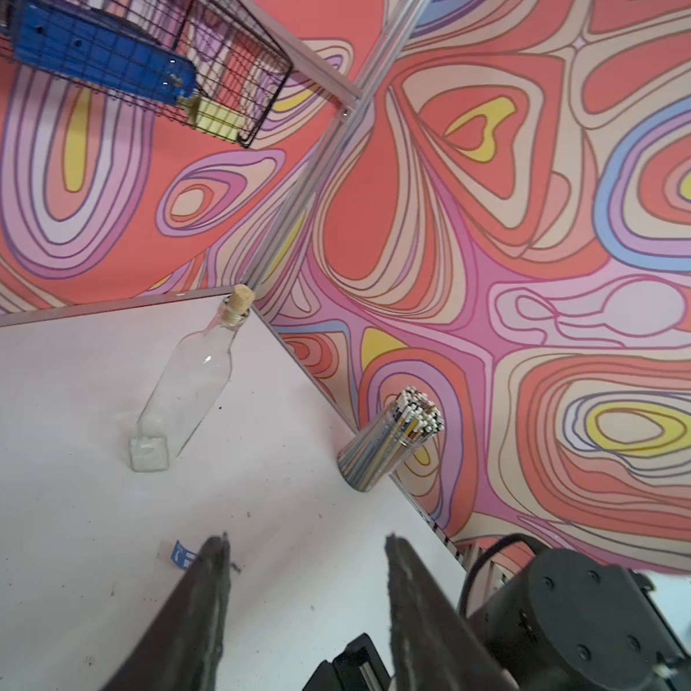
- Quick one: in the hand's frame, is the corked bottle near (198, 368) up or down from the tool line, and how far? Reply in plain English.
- It's 0.120 metres down.
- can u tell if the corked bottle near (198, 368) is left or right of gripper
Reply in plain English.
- The corked bottle near (198, 368)? left.
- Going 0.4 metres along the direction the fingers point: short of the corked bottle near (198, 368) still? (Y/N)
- N.
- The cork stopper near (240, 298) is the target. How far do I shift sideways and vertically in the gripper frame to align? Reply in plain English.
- Go 0.059 metres left and 0.046 metres down.
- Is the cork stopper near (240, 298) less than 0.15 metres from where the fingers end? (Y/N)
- N.
